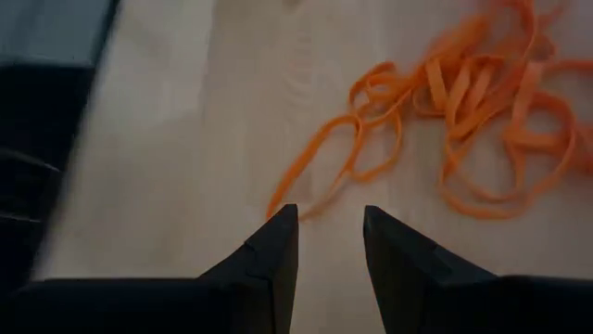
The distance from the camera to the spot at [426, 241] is 2.9 inches.
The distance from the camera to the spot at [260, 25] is 9.4 inches.
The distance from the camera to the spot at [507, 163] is 5.8 inches.
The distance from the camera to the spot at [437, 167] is 6.2 inches.
